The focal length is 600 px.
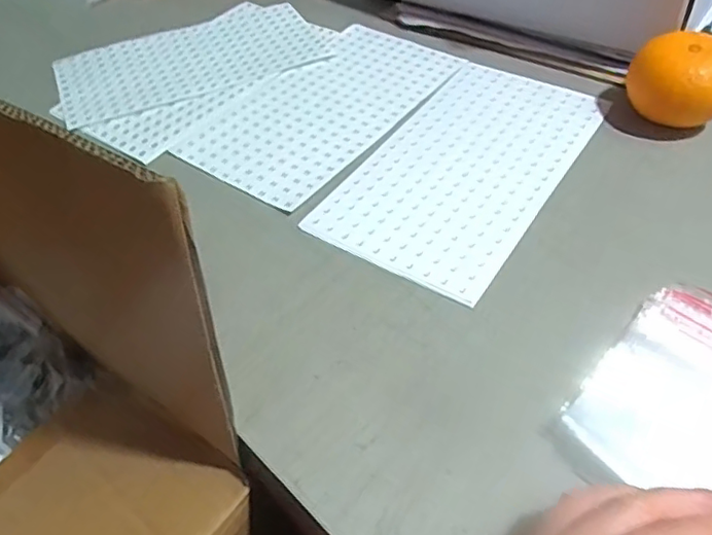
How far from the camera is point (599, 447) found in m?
0.278

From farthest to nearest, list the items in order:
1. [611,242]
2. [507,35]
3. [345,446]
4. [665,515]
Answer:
[507,35]
[611,242]
[345,446]
[665,515]

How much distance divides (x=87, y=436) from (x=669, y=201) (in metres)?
0.404

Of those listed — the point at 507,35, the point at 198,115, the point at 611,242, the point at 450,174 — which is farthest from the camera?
the point at 507,35

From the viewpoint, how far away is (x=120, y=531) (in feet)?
1.031

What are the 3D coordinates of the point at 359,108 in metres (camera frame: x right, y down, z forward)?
(0.003, -0.125, 0.476)

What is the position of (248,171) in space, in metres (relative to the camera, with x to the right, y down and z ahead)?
(-0.077, -0.069, 0.433)

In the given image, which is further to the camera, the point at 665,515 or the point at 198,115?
the point at 198,115

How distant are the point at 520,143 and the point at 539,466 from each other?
0.242m

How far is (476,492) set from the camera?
0.277 meters

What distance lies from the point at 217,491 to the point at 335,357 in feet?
0.299

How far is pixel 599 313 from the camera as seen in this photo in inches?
13.43

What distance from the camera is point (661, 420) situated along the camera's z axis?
0.951 ft

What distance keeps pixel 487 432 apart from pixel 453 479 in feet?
0.098

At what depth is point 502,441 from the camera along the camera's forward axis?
0.958 feet

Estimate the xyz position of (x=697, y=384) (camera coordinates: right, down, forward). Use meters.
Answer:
(0.170, 0.058, 0.300)

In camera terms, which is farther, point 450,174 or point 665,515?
point 450,174

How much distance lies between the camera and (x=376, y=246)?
1.238 feet

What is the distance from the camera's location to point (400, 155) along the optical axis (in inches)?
17.10

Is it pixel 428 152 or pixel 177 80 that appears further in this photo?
pixel 177 80

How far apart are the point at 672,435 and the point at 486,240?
0.149 meters

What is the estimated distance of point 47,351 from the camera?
0.433m

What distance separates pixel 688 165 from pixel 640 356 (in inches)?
7.15
